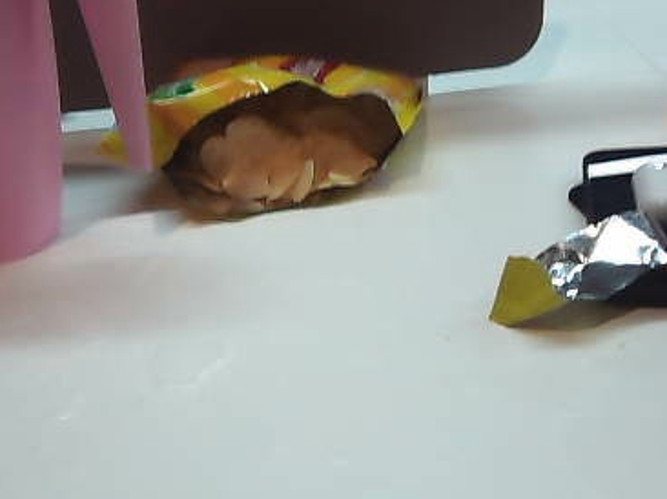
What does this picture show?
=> An open yellow snack bag with pale chip-like pieces inside lies on a white surface, with a crumpled silver and yellow wrapper and a black object on the right and pink parts on the left.
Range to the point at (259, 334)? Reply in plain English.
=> Depth: 42.1 cm.
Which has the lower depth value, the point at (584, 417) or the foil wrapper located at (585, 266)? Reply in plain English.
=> Going with the point at (584, 417).
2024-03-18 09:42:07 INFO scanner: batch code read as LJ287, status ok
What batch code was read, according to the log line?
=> LJ287
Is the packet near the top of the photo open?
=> Yes, it's open.
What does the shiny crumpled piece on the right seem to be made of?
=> It seems to be made of thin metallic foil.
